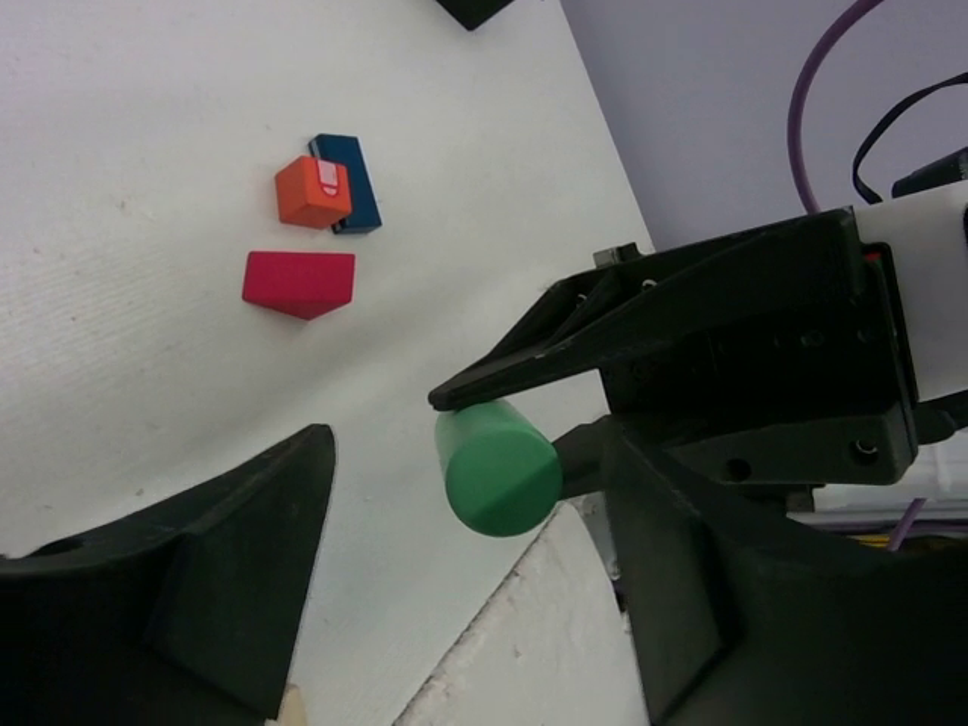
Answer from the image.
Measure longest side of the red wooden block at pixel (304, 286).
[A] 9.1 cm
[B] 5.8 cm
[B]
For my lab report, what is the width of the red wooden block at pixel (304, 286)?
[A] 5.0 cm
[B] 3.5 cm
[B]
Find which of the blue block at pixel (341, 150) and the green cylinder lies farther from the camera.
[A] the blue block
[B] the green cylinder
[A]
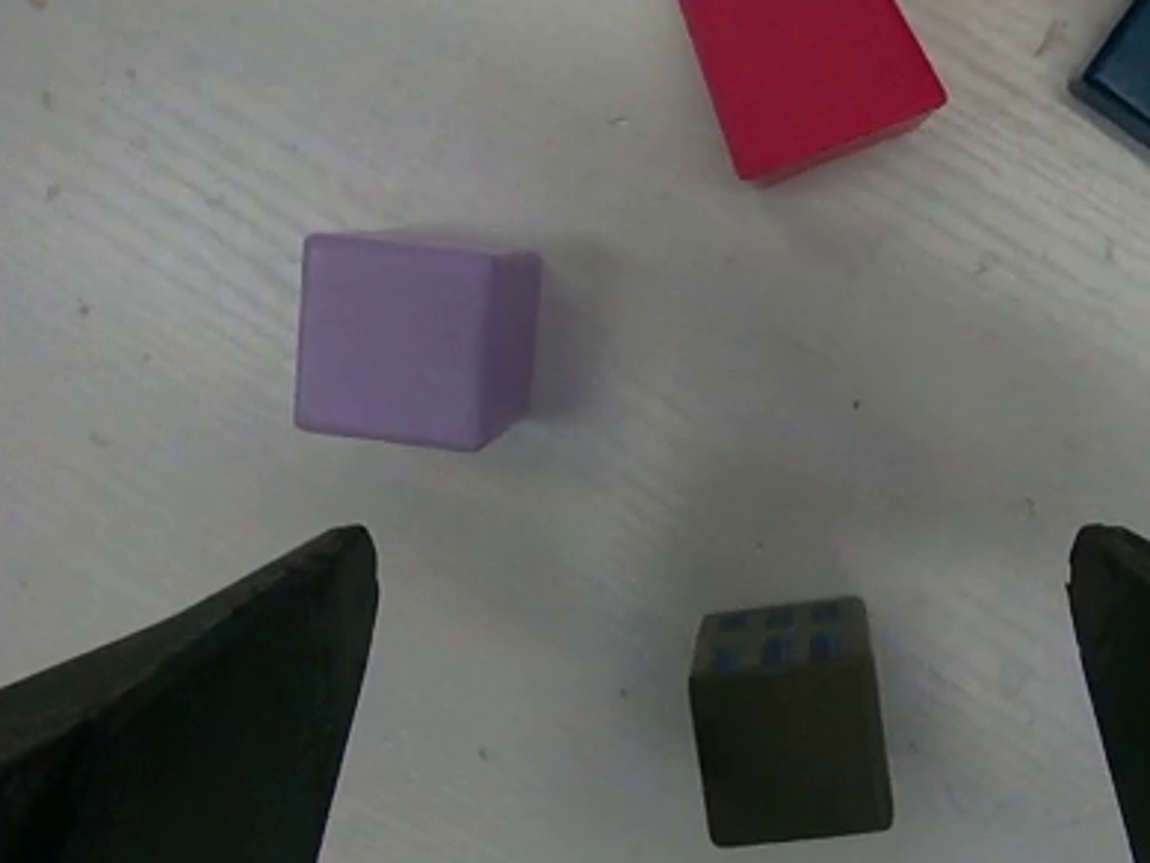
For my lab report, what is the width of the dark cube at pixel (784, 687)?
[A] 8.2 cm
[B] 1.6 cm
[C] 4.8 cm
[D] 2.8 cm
[D]
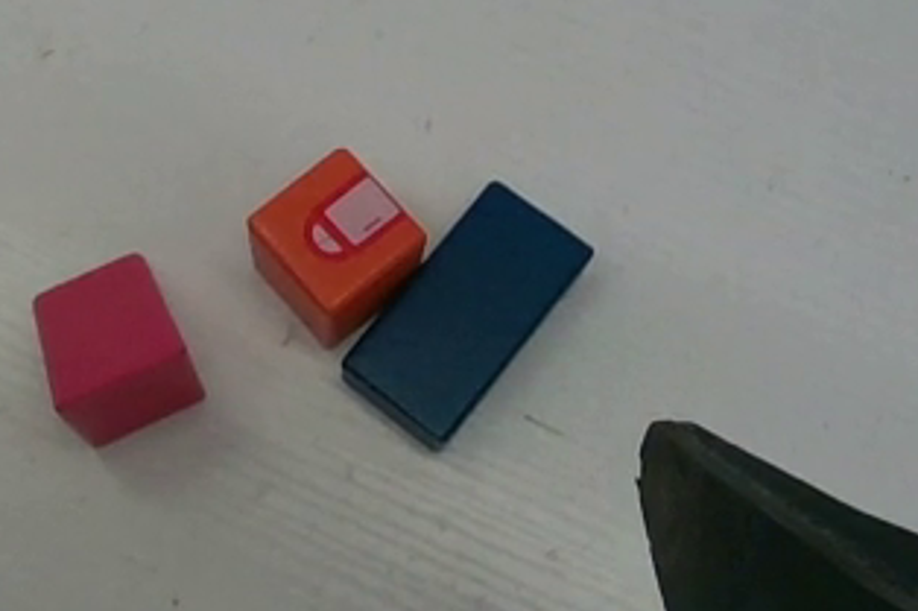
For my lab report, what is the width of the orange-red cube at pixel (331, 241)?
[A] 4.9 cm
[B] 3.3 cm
[B]
